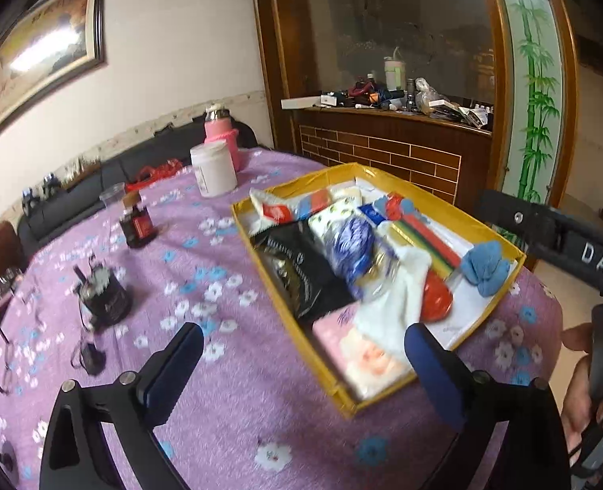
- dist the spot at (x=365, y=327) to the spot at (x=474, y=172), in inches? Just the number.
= 33
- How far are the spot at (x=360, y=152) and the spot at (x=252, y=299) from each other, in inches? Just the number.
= 38
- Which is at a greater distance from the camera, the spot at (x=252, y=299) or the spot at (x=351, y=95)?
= spot at (x=351, y=95)
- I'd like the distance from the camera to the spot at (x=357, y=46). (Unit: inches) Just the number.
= 38
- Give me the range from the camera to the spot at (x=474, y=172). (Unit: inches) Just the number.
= 27
